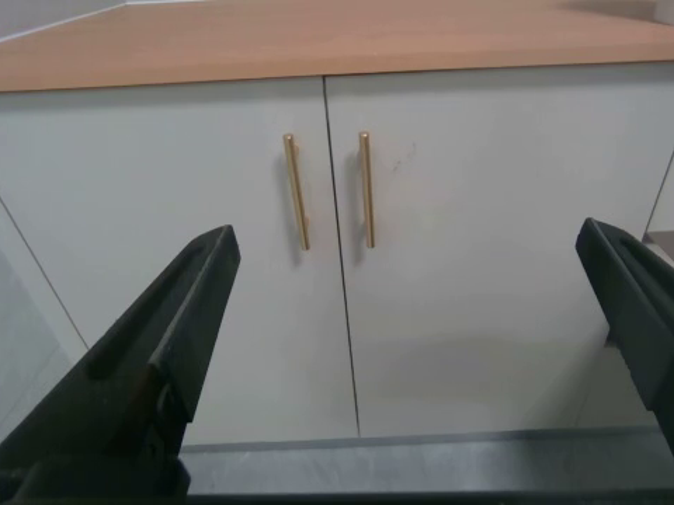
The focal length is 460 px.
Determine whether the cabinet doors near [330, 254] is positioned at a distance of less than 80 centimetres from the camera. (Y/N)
Y.
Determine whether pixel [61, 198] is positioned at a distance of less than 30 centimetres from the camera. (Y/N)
N.
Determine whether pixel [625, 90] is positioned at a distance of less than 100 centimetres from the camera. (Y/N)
Y.
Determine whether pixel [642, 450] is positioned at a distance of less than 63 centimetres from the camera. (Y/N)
N.
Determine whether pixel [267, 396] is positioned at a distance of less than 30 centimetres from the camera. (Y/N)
N.
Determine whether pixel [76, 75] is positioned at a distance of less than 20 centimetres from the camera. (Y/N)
N.
